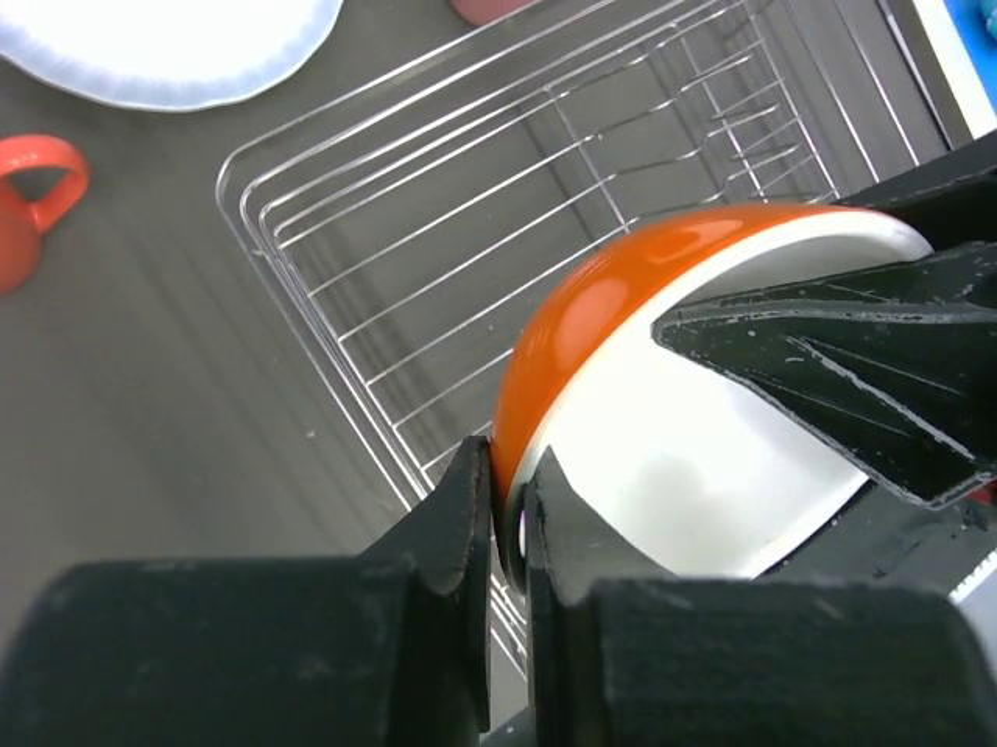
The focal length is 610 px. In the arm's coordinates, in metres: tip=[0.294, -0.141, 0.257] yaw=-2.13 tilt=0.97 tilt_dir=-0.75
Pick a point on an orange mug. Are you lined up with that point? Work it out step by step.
Orange mug: at (25, 218)
Going straight down, the gripper lands at: (410, 430)
Offset right in the image ~ -0.193 m
Offset up in the image ~ 0.105 m
Image right, in the arm's axes = (cos(yaw), sin(yaw)) = (cos(-2.13), sin(-2.13)) = (-0.531, -0.848)
Image up, in the arm's axes = (-sin(yaw), cos(yaw)) = (0.848, -0.531)
Move = offset right * image right + offset up * image up = -0.193 * (-0.531, -0.848) + 0.105 * (0.848, -0.531) = (0.192, 0.108) m
New position = tip + move = (0.294, -0.141) + (0.192, 0.108) = (0.486, -0.033) m
Distance to move = sqrt(0.192**2 + 0.108**2) = 0.220 m
Lined up (within 0.02 m)? 0.220 >= 0.02, so no
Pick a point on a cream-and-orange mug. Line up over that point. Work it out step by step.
Cream-and-orange mug: at (694, 467)
Going straight down, the gripper lands at: (410, 430)
Offset right in the image ~ 0.059 m
Offset up in the image ~ -0.006 m
Image right, in the arm's axes = (cos(yaw), sin(yaw)) = (cos(-2.13), sin(-2.13)) = (-0.531, -0.848)
Image up, in the arm's axes = (-sin(yaw), cos(yaw)) = (0.848, -0.531)
Move = offset right * image right + offset up * image up = 0.059 * (-0.531, -0.848) + (-0.006) * (0.848, -0.531) = (-0.036, -0.047) m
New position = tip + move = (0.294, -0.141) + (-0.036, -0.047) = (0.258, -0.188) m
Distance to move = sqrt((-0.036)**2 + (-0.047)**2) = 0.059 m
Already lined up (within 0.02 m)? 0.059 >= 0.02, so no
